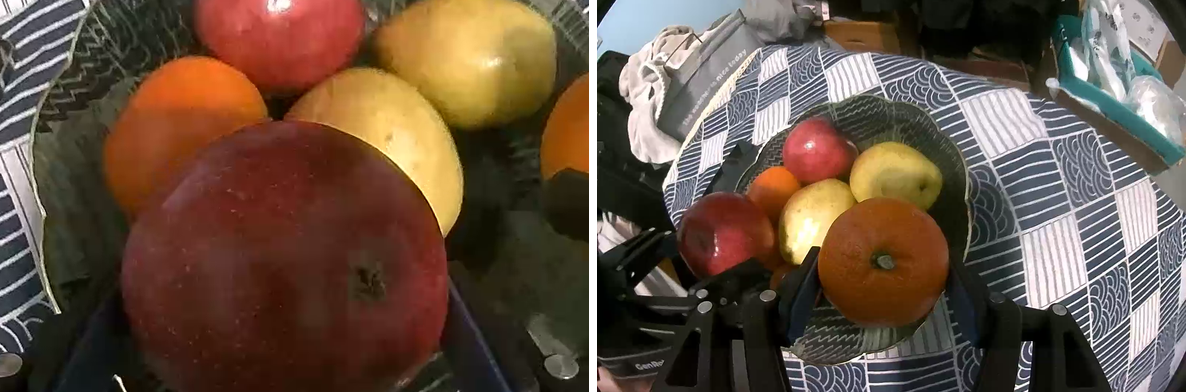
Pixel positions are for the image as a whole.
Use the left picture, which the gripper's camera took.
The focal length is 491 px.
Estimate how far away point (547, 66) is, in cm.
18.2
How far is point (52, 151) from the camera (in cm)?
17.4
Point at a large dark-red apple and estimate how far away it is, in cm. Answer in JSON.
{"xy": [285, 269], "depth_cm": 7.8}
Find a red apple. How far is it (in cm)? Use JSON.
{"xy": [280, 10], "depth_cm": 17.0}
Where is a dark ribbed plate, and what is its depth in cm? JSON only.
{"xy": [140, 14], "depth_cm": 20.0}
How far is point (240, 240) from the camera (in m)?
0.08
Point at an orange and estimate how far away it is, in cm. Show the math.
Location: (173, 130)
Edge pixels: (104, 176), (240, 71)
Span in the image = sqrt((240 - 104)^2 + (176 - 71)^2) = 172 px
Physical span ≈ 6.0 cm
Distance from the camera = focal length * physical span / span in the image = 491 * 6.0 / 172 = 17.1 cm
